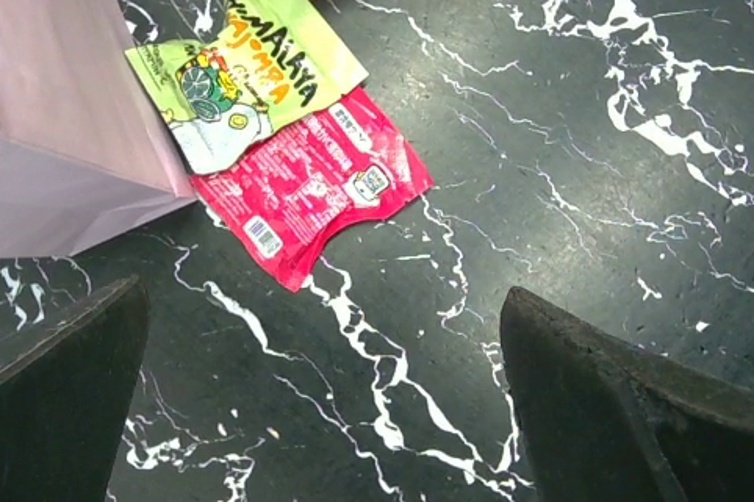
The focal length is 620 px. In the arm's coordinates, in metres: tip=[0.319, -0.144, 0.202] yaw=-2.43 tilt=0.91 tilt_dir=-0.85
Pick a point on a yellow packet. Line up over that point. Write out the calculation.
Yellow packet: pixel (274, 66)
Where the gripper would land: (332, 271)
Error right in the picture ≈ -0.031 m
Error up in the picture ≈ 0.108 m
Picture right, in the arm's axes = (cos(yaw), sin(yaw)) = (cos(-2.43), sin(-2.43)) = (-0.757, -0.653)
Picture up, in the arm's axes = (-sin(yaw), cos(yaw)) = (0.653, -0.757)
Move = error right × picture right + error up × picture up = -0.031 × (-0.757, -0.653) + 0.108 × (0.653, -0.757) = (0.094, -0.062) m
New position = tip + move = (0.319, -0.144) + (0.094, -0.062) = (0.413, -0.206) m
Length of the move = √(0.094² + (-0.062)²) = 0.113 m
Already lined up (within 0.02 m)? 0.113 ≥ 0.02, so no
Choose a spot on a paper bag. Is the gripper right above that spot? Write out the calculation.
Paper bag: pixel (77, 164)
Where the gripper would land: (332, 271)
Error right in the picture ≈ -0.075 m
Error up in the picture ≈ 0.038 m
Picture right, in the arm's axes = (cos(yaw), sin(yaw)) = (cos(-2.43), sin(-2.43)) = (-0.757, -0.653)
Picture up, in the arm's axes = (-sin(yaw), cos(yaw)) = (0.653, -0.757)
Move = error right × picture right + error up × picture up = -0.075 × (-0.757, -0.653) + 0.038 × (0.653, -0.757) = (0.082, 0.020) m
New position = tip + move = (0.319, -0.144) + (0.082, 0.020) = (0.401, -0.124) m
Length of the move = √(0.082² + 0.020²) = 0.084 m
Lined up (within 0.02 m)? 0.084 ≥ 0.02, so no
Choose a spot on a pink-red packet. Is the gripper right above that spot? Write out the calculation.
Pink-red packet: pixel (337, 171)
Where the gripper would land: (332, 271)
Error right in the picture ≈ 0.003 m
Error up in the picture ≈ 0.054 m
Picture right, in the arm's axes = (cos(yaw), sin(yaw)) = (cos(-2.43), sin(-2.43)) = (-0.757, -0.653)
Picture up, in the arm's axes = (-sin(yaw), cos(yaw)) = (0.653, -0.757)
Move = error right × picture right + error up × picture up = 0.003 × (-0.757, -0.653) + 0.054 × (0.653, -0.757) = (0.033, -0.043) m
New position = tip + move = (0.319, -0.144) + (0.033, -0.043) = (0.352, -0.187) m
Length of the move = √(0.033² + (-0.043)²) = 0.054 m
Lined up (within 0.02 m)? 0.054 ≥ 0.02, so no
